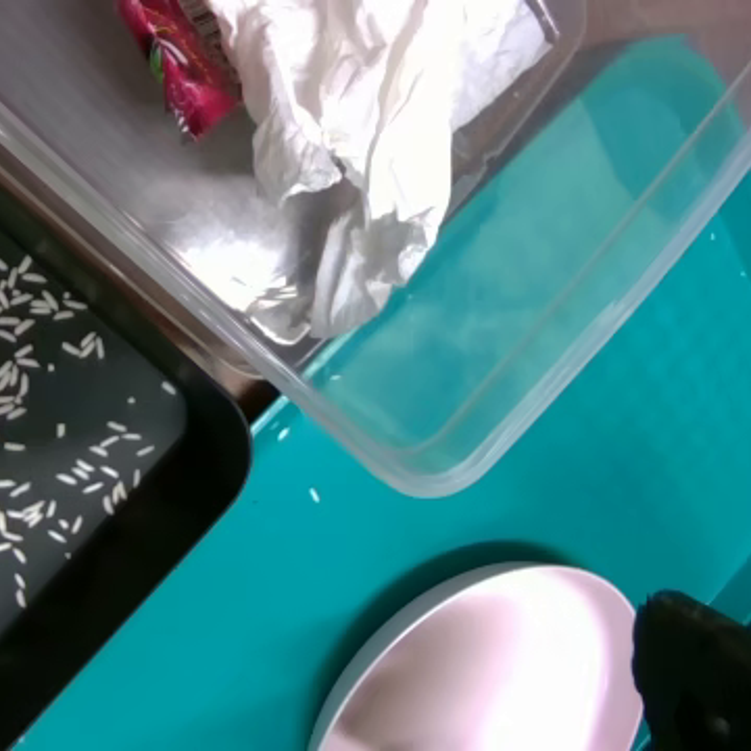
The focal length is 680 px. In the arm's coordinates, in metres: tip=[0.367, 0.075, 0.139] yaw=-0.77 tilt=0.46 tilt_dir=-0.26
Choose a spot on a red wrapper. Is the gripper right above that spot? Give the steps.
Red wrapper: pixel (180, 49)
Where the gripper would land: (133, 381)
Gap right in the image: about 0.008 m
Gap up in the image: about 0.094 m
Image right, in the arm's axes = (cos(yaw), sin(yaw)) = (cos(-0.77), sin(-0.77)) = (0.718, -0.696)
Image up, in the arm's axes = (-sin(yaw), cos(yaw)) = (0.696, 0.718)
Move = gap right * image right + gap up * image up = 0.008 * (0.718, -0.696) + 0.094 * (0.696, 0.718) = (0.071, 0.062) m
Target = tip + move = (0.367, 0.075) + (0.071, 0.062) = (0.438, 0.137) m
Distance to move = sqrt(0.071^2 + 0.062^2) = 0.094 m
Lined up (within 0.02 m)? 0.094 >= 0.02, so no
